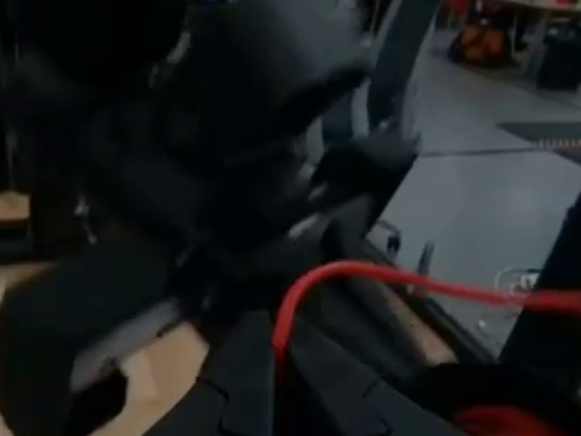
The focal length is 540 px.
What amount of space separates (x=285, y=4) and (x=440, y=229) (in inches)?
105.82

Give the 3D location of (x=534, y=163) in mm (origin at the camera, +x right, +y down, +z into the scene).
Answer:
(1610, -358, 3835)

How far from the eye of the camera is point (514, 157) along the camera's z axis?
3889 mm

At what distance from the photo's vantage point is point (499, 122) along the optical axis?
4.647 meters

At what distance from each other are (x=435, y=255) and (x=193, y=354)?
7.022 feet

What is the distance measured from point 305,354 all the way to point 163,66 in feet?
0.476

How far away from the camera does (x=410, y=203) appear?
9.775 feet

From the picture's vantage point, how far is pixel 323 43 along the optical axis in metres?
0.165

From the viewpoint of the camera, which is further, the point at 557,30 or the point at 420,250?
the point at 557,30

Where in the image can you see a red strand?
[412, 285]

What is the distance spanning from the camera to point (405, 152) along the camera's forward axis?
0.792 ft

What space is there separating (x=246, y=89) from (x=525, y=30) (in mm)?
6486

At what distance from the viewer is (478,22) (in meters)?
6.003

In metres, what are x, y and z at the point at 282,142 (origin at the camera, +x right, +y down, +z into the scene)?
(-0.004, -0.026, 0.186)

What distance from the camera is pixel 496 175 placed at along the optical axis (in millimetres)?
3545

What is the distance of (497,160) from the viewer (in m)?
3.773

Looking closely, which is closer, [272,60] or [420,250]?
[272,60]

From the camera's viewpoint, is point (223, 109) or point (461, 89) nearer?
point (223, 109)
